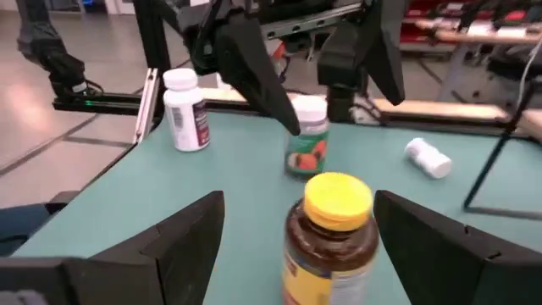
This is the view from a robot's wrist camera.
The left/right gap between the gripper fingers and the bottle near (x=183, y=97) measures 149 mm left.
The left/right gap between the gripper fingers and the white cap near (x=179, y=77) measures 152 mm left.
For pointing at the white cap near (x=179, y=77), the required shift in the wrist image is up.
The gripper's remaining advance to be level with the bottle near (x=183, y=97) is 335 mm.
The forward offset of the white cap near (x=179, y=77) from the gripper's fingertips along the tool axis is 341 mm.
